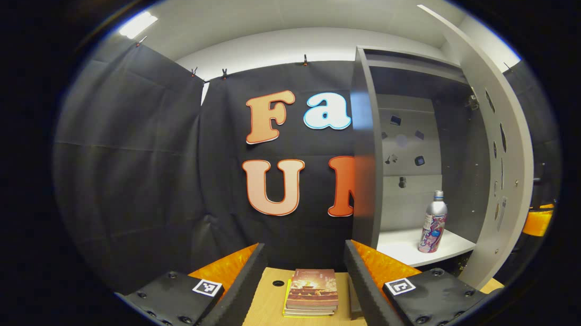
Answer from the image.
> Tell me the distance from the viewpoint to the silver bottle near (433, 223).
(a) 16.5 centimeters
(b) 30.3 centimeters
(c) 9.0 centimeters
(b) 30.3 centimeters
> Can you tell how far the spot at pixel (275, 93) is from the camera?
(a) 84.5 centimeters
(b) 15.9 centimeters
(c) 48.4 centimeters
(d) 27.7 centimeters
(a) 84.5 centimeters
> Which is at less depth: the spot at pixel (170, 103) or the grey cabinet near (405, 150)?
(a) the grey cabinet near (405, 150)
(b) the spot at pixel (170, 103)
(a) the grey cabinet near (405, 150)
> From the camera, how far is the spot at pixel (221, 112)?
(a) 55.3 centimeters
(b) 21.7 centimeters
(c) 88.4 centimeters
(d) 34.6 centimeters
(c) 88.4 centimeters
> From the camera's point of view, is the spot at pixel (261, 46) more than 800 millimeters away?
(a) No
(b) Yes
(b) Yes
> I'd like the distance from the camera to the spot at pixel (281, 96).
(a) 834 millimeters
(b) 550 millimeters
(a) 834 millimeters
